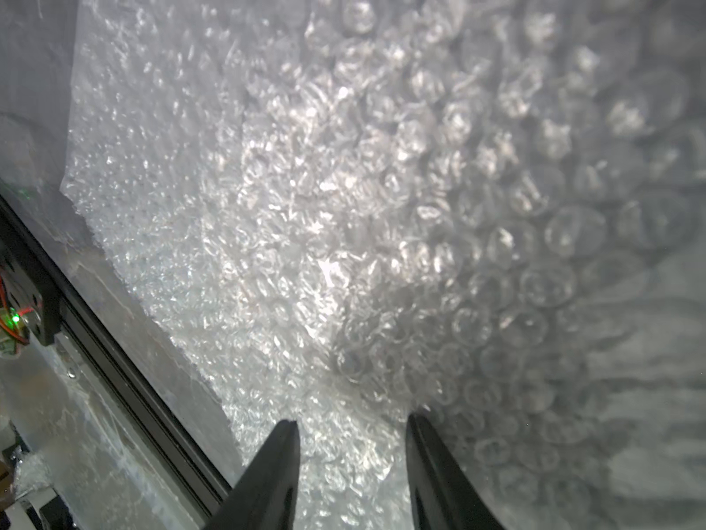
Find the distance between the surface at <85, 327> and the surface at <366, 410>.
=> about 22.5 cm
How far is the surface at <561, 124> from the surface at <476, 187>?
=> about 1.8 cm
What's the depth to the surface at <476, 187>?
=> about 6.8 cm
I'd like the distance from the camera to the surface at <561, 124>.
=> about 5.8 cm
Compare the depth of the surface at <366, 410> and the surface at <85, 327>. Which is farther?
=> the surface at <85, 327>
Along the viewing direction, how far away is the surface at <579, 211>?
=> about 6.1 cm
For this image, determine the depth of the surface at <498, 398>.
=> about 8.1 cm
Give me the direct distance from the surface at <498, 398> to the surface at <579, 211>.
=> about 4.9 cm
